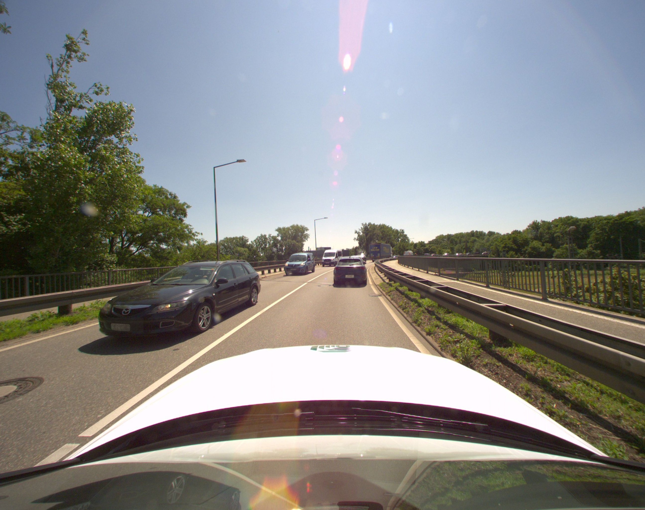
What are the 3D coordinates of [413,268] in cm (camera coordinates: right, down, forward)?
(720, 125, 2011)

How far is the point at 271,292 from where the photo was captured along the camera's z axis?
34.1 feet

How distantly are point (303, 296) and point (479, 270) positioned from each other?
6560 mm

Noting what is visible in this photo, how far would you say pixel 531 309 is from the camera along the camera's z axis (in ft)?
17.0

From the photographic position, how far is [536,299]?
6018 millimetres

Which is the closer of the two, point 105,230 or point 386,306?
point 386,306

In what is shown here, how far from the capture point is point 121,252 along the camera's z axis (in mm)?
14594

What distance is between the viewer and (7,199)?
11.1m

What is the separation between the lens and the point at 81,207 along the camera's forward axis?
8.91m

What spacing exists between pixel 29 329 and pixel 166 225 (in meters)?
11.7

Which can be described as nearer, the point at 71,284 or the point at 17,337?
the point at 17,337

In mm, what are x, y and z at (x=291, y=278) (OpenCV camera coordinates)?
(-2434, 1694, 16711)

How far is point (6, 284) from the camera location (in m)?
7.67

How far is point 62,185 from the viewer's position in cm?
826

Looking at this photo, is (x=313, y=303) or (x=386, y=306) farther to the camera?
(x=313, y=303)

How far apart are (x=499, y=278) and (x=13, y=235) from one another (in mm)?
18889

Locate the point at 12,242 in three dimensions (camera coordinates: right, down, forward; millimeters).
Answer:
(-13899, -499, 10657)

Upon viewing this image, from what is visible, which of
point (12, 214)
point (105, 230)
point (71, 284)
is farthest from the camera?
point (12, 214)

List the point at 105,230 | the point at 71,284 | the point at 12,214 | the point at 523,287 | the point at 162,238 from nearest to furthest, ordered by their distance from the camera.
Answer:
the point at 523,287, the point at 71,284, the point at 105,230, the point at 12,214, the point at 162,238

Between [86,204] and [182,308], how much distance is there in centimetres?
780

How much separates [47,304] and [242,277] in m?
4.16

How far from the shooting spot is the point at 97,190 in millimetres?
9559

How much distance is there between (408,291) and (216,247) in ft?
52.4
